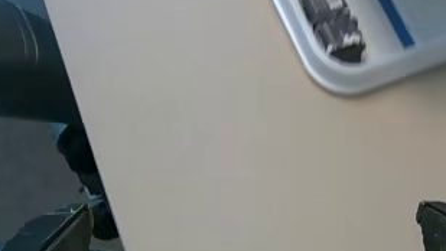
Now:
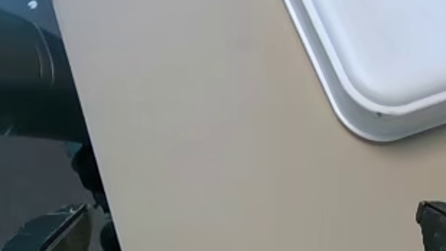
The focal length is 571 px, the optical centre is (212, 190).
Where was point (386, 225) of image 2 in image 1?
[358, 172]
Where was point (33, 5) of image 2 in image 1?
out of view
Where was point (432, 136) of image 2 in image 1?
[399, 89]
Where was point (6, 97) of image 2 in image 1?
out of view
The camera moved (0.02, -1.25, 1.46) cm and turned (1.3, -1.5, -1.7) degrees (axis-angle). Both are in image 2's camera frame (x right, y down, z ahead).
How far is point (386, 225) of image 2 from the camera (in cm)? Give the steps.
Same point in image 1: (358, 172)
Lens distortion: small
With the camera's turn undone = (358, 172) rotated by (-1.3, 1.5, 1.7) degrees = (374, 189)
Shift in y = 189 - 225 = -36 px
Pixels from centre = 189 - 190 = -1 px
Depth = (focal length * move down - pixels from centre * move ahead) / shift = (571 * (-1.25) - (-1) * 1.46) / (-36) = (-713.75 - (-1.46)) / (-36) = -712.29 / (-36) = 19.8 cm
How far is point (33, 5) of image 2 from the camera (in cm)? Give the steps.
Same point in image 1: out of view, so can't triangulate
Estimated depth ~ 120.0 cm
